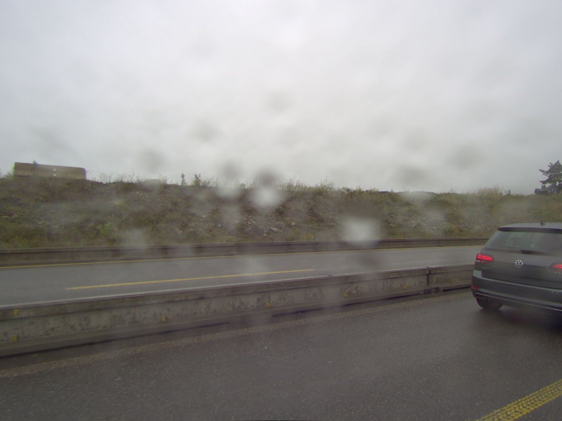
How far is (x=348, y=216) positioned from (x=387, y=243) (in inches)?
368

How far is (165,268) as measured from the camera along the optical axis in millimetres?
8940

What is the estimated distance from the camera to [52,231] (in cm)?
1579

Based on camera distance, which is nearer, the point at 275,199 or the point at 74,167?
the point at 74,167

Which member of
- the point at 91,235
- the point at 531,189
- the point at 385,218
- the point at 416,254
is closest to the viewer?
the point at 416,254

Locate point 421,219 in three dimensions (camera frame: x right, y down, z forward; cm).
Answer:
(1244, 73, 3056)

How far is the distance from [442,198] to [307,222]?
20.3 metres

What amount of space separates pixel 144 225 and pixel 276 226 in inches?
303

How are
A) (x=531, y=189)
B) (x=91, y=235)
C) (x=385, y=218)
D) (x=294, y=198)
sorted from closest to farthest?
(x=91, y=235) < (x=294, y=198) < (x=385, y=218) < (x=531, y=189)

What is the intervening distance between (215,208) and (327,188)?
34.0 feet

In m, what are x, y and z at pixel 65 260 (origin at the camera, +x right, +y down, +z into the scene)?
(-6.19, 1.40, 9.93)

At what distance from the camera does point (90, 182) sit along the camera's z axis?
66.8 ft

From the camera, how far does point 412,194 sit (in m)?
35.0

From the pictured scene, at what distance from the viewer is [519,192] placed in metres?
50.0

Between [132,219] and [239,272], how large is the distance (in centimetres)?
1248

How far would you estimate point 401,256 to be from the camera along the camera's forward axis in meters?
12.5

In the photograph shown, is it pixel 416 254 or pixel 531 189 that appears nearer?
pixel 416 254

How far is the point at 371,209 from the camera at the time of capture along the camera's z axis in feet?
93.1

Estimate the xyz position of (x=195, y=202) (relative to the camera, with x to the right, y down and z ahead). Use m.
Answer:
(-5.38, -0.46, 21.77)

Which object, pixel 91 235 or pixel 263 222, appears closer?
pixel 91 235

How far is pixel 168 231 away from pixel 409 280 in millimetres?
14070

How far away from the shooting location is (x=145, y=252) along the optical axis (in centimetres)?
1135

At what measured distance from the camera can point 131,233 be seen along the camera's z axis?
1766 cm
